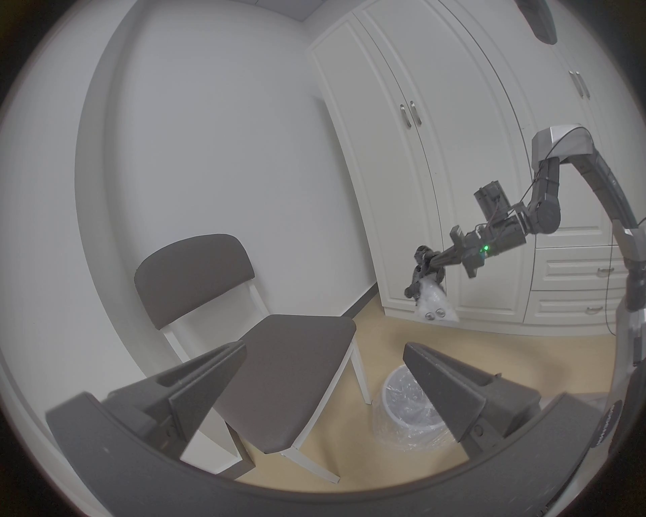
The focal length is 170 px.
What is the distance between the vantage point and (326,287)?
3.437ft

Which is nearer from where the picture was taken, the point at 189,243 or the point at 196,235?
the point at 189,243

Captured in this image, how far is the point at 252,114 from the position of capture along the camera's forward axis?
2.290 feet

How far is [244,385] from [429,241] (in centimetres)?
86.1

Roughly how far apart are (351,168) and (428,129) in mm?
423

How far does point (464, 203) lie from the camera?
0.552 metres

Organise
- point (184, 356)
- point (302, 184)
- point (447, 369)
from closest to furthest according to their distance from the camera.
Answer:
point (447, 369) → point (184, 356) → point (302, 184)

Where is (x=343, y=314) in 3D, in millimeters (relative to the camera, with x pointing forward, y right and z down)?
(1137, 136, 373)

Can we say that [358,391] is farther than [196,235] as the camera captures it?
Yes

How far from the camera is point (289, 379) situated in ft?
1.061

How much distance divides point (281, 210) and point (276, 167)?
233 mm

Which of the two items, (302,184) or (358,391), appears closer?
(358,391)

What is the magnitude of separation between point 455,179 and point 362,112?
52.6cm

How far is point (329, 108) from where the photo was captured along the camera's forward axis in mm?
770

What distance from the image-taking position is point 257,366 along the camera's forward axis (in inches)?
14.99

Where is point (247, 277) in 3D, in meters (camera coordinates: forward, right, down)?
(0.608, -0.279, 0.069)

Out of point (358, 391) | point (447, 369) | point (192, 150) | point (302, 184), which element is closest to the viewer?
point (447, 369)

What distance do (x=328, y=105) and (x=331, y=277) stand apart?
1.008m

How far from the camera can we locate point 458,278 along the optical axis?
0.676 metres

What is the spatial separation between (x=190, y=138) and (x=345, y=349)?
0.952m

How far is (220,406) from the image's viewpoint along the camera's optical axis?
0.895 feet

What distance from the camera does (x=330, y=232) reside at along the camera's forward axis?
3.535 ft

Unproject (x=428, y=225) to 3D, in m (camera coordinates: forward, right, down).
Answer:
(0.696, 0.469, -0.149)
